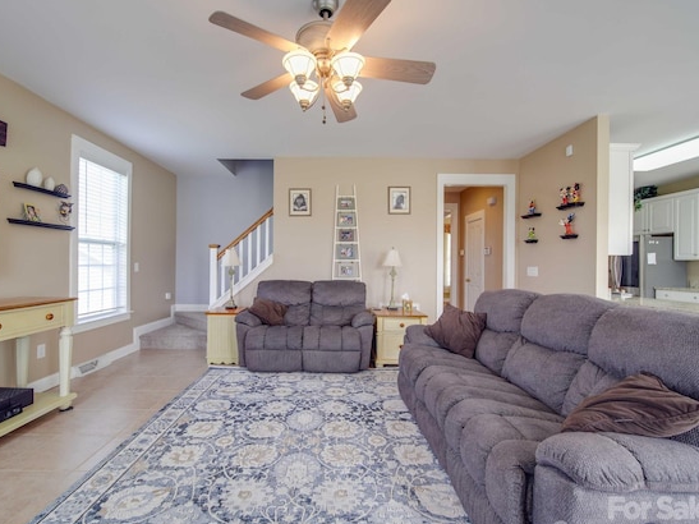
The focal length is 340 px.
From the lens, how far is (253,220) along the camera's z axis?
604cm

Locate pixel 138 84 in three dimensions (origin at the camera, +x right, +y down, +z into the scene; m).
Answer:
(-1.75, -1.46, 2.74)

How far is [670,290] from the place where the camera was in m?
5.18

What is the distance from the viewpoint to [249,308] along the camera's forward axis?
393cm

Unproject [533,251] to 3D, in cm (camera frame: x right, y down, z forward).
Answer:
(239, -14, 463)

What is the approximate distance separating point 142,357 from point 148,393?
1365 mm

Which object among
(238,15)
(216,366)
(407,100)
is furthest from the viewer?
(216,366)

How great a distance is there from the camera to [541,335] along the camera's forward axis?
7.28 feet

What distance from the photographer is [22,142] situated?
280 centimetres

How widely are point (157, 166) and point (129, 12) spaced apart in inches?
140

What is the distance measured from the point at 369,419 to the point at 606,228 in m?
2.95

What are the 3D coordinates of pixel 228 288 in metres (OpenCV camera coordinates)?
(-1.78, 0.38, 4.89)

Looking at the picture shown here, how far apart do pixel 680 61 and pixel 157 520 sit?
4.33m

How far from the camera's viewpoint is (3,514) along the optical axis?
60.2 inches

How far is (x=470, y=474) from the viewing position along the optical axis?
1.51 metres

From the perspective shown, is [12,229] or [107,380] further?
[107,380]

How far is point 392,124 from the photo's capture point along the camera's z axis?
370 cm

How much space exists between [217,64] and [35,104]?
187 cm

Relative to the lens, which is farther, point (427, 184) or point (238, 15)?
point (427, 184)

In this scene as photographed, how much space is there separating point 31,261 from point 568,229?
209 inches

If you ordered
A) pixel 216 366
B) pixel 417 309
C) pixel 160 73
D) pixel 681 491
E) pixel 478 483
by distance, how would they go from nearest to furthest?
pixel 681 491 → pixel 478 483 → pixel 160 73 → pixel 216 366 → pixel 417 309

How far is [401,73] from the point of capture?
1969mm
